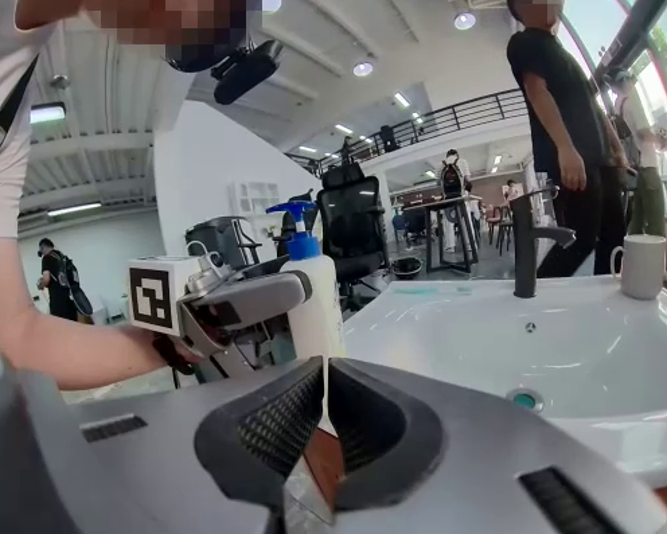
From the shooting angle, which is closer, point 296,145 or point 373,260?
point 373,260

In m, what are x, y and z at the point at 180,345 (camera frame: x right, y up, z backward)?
(-0.152, -0.080, -0.168)

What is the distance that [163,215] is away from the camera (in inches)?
76.90

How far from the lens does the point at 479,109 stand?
398.6 cm

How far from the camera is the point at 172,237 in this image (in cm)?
204.4

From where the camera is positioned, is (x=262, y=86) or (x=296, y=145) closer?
(x=262, y=86)

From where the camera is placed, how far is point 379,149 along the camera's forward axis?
6.312 meters

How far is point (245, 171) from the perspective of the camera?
11.552 ft

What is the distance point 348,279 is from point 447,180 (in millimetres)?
2638

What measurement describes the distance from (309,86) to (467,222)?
7.423 metres

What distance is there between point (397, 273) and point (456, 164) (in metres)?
1.947

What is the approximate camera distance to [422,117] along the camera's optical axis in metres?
5.044

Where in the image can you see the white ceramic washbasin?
(617, 355)

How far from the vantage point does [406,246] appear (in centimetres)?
480.0

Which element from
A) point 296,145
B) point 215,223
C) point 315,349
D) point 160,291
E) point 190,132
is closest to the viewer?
point 160,291

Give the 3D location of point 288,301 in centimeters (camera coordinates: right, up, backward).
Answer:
(-3.4, -2.7, -15.0)

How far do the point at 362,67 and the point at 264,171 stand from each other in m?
3.870

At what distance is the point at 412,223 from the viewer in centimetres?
500.9
